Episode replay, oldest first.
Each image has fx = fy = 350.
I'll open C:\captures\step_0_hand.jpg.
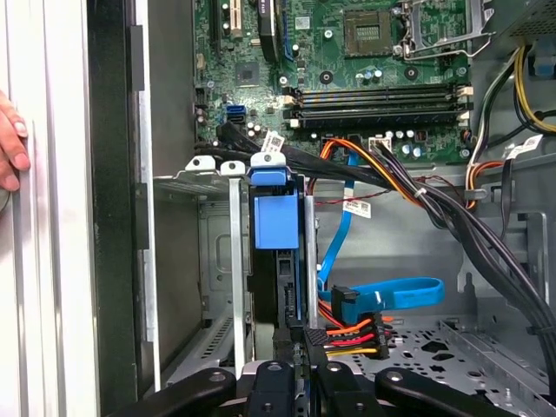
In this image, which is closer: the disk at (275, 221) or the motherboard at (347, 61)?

the disk

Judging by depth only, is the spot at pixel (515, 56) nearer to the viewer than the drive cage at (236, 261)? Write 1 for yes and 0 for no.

0

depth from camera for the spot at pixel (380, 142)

Roughly 28.1 cm.

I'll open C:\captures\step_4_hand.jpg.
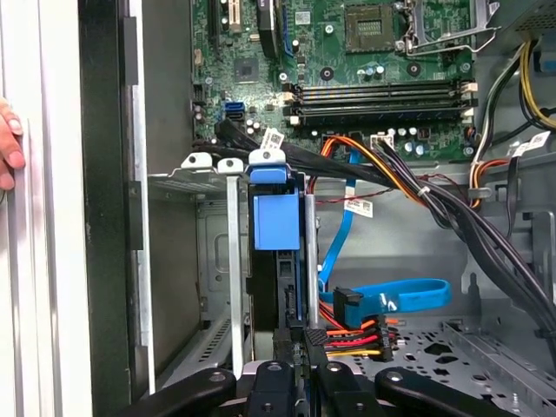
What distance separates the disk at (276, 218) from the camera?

The disk at (276, 218) sits about 16.5 cm away.

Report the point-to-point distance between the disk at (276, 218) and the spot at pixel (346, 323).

Looks like 6.5 cm.

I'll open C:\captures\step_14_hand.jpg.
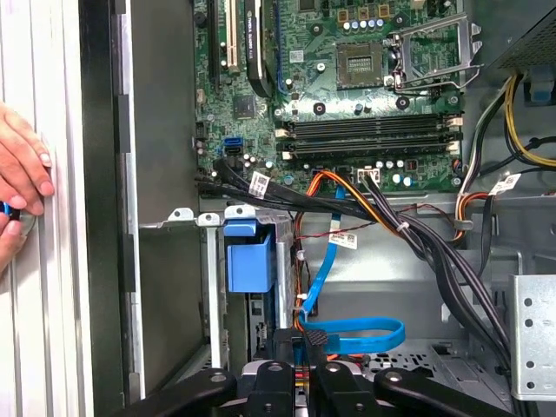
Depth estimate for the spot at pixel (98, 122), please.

I'd estimate 18.3 cm.

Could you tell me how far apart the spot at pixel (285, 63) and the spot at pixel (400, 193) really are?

They're about 16.3 cm apart.

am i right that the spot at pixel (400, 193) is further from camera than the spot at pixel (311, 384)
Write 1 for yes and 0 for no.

1

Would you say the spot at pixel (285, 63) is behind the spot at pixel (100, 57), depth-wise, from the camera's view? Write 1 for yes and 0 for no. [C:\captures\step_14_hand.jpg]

1

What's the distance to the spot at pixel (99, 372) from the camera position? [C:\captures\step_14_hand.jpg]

Around 18.5 cm.

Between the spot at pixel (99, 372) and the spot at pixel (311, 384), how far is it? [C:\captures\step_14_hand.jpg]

12.8 cm

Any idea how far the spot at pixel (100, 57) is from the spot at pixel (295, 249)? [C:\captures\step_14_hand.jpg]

Looks like 17.8 cm.

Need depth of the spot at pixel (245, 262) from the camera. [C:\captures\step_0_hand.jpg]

It's roughly 17.7 cm from the lens.

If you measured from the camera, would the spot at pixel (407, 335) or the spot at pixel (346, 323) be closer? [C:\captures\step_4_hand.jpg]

The spot at pixel (346, 323) is in front.

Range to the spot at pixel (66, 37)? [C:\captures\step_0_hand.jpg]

34.6 cm from the camera.

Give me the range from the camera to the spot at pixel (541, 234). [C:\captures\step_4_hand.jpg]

28.0 cm, roughly.

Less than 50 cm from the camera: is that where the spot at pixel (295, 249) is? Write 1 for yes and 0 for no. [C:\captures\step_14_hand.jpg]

1

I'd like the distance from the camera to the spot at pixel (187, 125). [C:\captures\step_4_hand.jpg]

28.6 cm, roughly.

